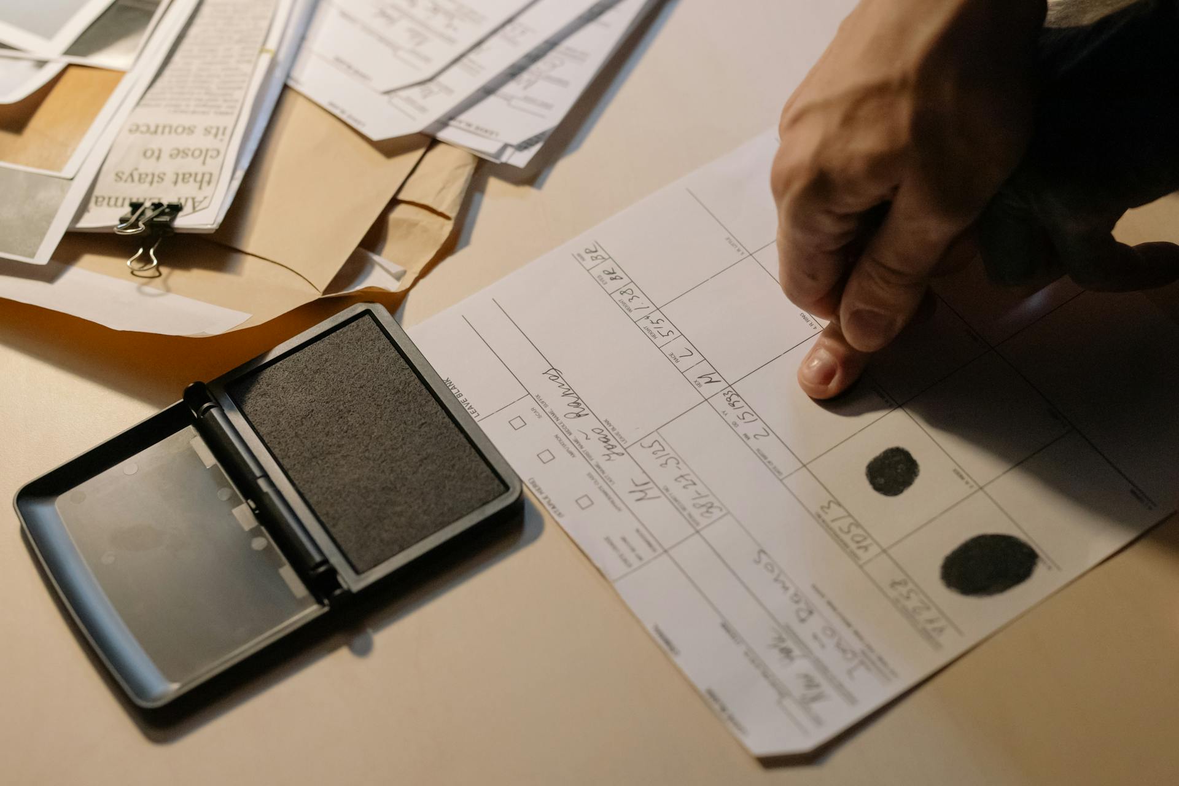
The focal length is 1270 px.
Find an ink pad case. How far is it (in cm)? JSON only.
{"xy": [262, 502], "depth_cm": 42.5}
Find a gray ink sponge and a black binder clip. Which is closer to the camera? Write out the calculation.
Gray ink sponge: pixel (366, 442), depth ≈ 43.8 cm
Black binder clip: pixel (148, 231), depth ≈ 49.6 cm
Depths: 43.8 < 49.6
Closer to the camera: gray ink sponge
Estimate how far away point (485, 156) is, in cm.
52.5
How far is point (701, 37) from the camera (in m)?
0.567
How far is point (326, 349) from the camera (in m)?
0.459
